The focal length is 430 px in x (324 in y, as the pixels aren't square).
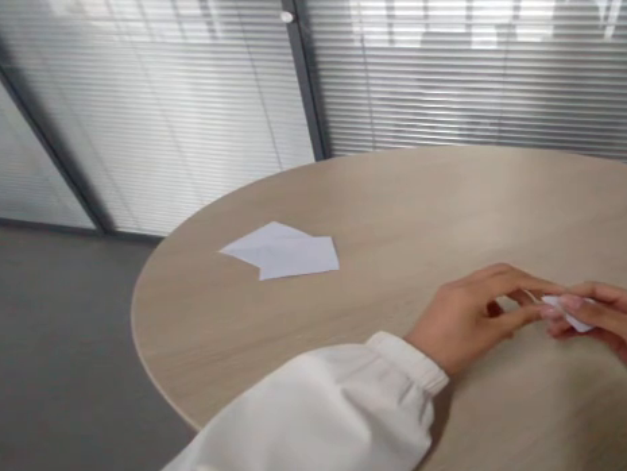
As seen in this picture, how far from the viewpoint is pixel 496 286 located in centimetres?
28.5

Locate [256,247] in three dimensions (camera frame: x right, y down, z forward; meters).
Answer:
(-0.064, 0.019, 0.580)

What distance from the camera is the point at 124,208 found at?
2.390 m

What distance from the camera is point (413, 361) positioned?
0.287 meters

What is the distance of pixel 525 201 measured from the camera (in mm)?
607

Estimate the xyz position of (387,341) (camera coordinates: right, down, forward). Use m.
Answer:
(0.053, 0.100, 0.310)

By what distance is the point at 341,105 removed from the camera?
1294mm

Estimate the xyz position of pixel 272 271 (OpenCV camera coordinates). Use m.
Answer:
(-0.041, 0.054, 0.530)

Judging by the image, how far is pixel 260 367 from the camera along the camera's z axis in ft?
1.326

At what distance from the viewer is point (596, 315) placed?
10.63 inches

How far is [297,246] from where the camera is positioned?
0.574 meters

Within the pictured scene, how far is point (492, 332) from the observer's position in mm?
286
